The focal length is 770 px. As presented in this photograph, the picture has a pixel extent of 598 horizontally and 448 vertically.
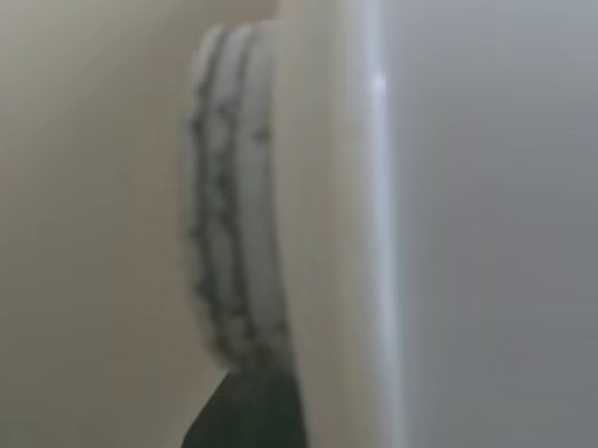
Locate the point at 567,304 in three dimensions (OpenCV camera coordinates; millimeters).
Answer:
(20, 6, 56)

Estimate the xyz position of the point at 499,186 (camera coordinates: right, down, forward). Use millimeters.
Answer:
(15, -3, 57)

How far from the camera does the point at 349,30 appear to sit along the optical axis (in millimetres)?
60

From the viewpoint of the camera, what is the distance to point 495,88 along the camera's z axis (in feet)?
0.19

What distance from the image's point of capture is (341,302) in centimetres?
6.0

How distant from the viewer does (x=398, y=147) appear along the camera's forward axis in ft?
0.19

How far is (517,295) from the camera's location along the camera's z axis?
0.06 meters

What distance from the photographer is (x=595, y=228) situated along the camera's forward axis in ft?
0.18

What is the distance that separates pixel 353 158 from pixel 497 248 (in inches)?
0.51

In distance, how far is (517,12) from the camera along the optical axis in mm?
58

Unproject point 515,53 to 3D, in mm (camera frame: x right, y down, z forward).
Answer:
(16, -13, 57)

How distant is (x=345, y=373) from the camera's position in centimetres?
6.0

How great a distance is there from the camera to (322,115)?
6.1 centimetres
